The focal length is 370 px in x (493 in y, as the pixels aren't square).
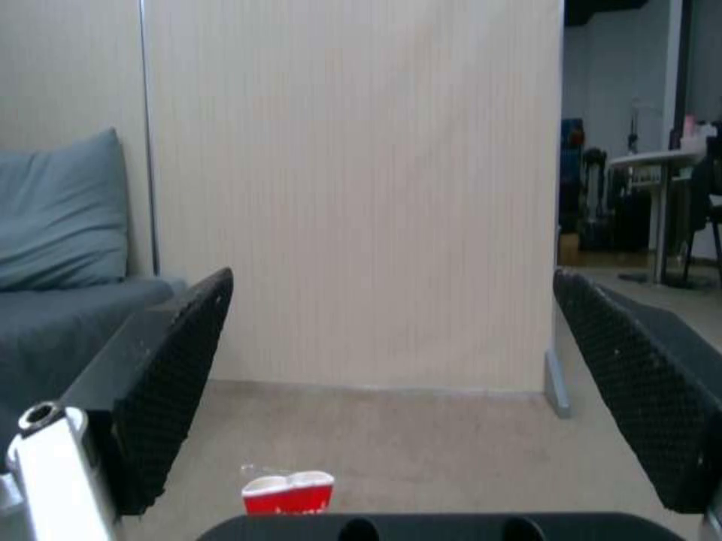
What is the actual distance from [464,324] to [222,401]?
796mm

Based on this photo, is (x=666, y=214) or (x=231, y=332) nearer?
(x=231, y=332)

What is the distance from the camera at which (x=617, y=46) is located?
15.345 ft

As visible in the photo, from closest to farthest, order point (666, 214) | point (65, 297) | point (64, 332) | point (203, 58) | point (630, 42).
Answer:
1. point (64, 332)
2. point (65, 297)
3. point (203, 58)
4. point (666, 214)
5. point (630, 42)

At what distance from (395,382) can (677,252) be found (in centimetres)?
309.5

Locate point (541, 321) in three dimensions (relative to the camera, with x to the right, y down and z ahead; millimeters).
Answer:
(571, 118, 1161)

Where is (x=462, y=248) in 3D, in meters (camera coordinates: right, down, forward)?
(0.320, -0.057, 1.158)

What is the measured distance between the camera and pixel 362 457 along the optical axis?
0.899m

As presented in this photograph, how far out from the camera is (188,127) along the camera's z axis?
1.202 metres

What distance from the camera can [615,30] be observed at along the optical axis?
4698 millimetres

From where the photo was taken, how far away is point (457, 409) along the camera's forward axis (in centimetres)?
110.4

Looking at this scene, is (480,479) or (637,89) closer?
(480,479)

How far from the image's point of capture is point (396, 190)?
1.157 m

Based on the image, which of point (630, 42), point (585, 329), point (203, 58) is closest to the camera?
point (585, 329)

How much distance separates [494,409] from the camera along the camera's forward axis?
43.73 inches

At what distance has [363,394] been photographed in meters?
1.217

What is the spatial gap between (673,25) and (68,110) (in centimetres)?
635.4

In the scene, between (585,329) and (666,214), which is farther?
(666,214)

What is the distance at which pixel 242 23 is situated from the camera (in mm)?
1138

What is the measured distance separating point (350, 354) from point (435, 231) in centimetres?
41.7

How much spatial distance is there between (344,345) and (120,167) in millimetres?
874

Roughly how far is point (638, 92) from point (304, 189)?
19.496ft

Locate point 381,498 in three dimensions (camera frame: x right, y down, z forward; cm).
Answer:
(4.2, 35.6, 76.5)
